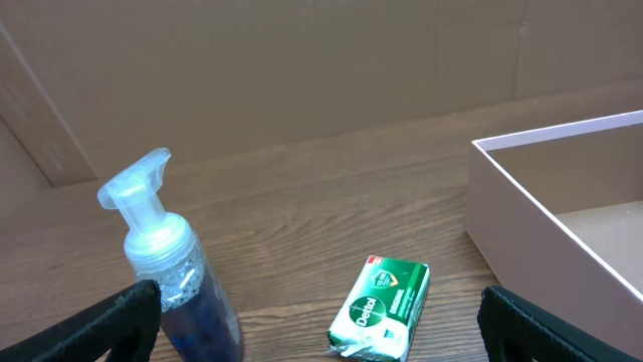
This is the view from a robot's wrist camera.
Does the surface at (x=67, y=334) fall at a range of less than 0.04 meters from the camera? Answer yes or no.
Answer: No.
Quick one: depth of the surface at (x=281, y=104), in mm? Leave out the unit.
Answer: 572
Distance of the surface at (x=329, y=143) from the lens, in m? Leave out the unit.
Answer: 0.582
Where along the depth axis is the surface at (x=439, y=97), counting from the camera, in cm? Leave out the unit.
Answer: 58.9
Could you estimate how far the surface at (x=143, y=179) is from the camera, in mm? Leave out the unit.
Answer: 194
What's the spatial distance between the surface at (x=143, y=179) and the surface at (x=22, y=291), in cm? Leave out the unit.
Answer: 33.7
